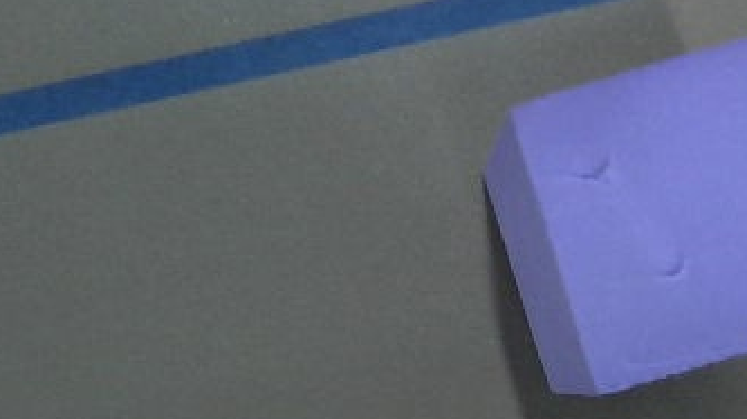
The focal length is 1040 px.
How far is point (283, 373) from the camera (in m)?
0.256
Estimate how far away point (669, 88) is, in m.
0.197
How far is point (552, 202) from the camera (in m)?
0.196
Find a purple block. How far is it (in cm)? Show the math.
Position in the image: (680, 211)
Edges: (638, 70), (726, 357)
Size in pixels = sqrt((726 - 638)^2 + (357 - 70)^2) = 300 px
Physical size ≈ 5.7 cm
Depth = focal length * physical size / size in pixels = 1040 * 5.7 / 300 = 19.8 cm
